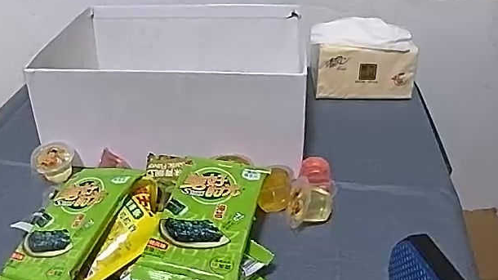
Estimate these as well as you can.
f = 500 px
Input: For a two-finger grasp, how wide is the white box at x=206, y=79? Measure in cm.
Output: 28.1 centimetres
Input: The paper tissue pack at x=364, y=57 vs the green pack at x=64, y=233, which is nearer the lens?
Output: the green pack
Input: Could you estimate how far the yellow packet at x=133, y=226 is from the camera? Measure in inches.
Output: 15.8 inches
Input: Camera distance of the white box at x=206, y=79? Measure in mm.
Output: 467 millimetres
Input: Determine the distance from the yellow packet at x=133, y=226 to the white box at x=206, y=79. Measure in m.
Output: 0.152 metres
